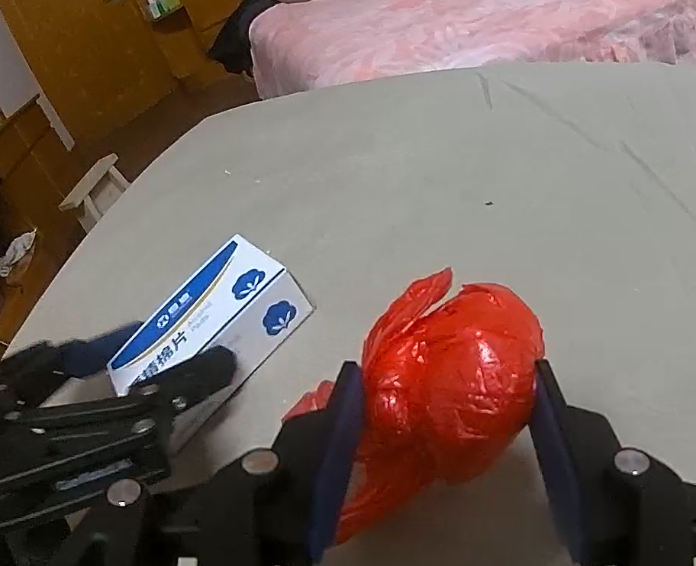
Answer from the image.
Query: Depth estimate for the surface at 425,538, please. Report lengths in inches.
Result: 5.4 inches
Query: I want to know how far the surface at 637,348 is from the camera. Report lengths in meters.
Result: 0.146 meters
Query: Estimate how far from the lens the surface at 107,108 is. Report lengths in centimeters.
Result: 307.8 centimeters
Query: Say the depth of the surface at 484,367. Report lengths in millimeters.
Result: 103 millimeters
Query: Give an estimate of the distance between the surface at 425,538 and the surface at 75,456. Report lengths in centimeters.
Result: 11.7 centimeters
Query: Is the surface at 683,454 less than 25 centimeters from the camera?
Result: Yes
